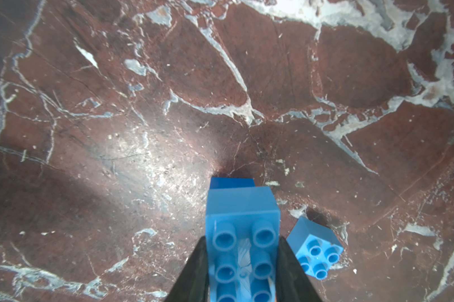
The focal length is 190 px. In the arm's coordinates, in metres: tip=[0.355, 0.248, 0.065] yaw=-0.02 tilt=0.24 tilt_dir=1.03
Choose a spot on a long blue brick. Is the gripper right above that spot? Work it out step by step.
Long blue brick: at (238, 202)
Going straight down, the gripper lands at: (242, 246)
Offset right in the picture ~ -0.003 m
Offset up in the picture ~ 0.026 m
Picture right, in the arm's axes = (cos(yaw), sin(yaw)) = (cos(-0.02), sin(-0.02)) = (1.000, -0.020)
Picture up, in the arm's axes = (-sin(yaw), cos(yaw)) = (0.020, 1.000)
Move = offset right * picture right + offset up * picture up = -0.003 * (1.000, -0.020) + 0.026 * (0.020, 1.000) = (-0.002, 0.026) m
New position = tip + move = (0.355, 0.248) + (-0.002, 0.026) = (0.353, 0.274) m
Length of the move = sqrt((-0.002)**2 + 0.026**2) = 0.026 m
Lined up (within 0.02 m)? 0.026 >= 0.02, so no
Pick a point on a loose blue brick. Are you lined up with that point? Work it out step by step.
Loose blue brick: at (311, 235)
Going straight down, the gripper lands at: (242, 246)
Offset right in the picture ~ 0.056 m
Offset up in the picture ~ -0.027 m (measured parallel to the ground, though from here the point appears above the landing spot)
Picture right, in the arm's axes = (cos(yaw), sin(yaw)) = (cos(-0.02), sin(-0.02)) = (1.000, -0.020)
Picture up, in the arm's axes = (-sin(yaw), cos(yaw)) = (0.020, 1.000)
Move = offset right * picture right + offset up * picture up = 0.056 * (1.000, -0.020) + (-0.027) * (0.020, 1.000) = (0.055, -0.028) m
New position = tip + move = (0.355, 0.248) + (0.055, -0.028) = (0.410, 0.220) m
Length of the move = sqrt(0.055**2 + (-0.028)**2) = 0.062 m
Lined up (within 0.02 m)? 0.062 >= 0.02, so no
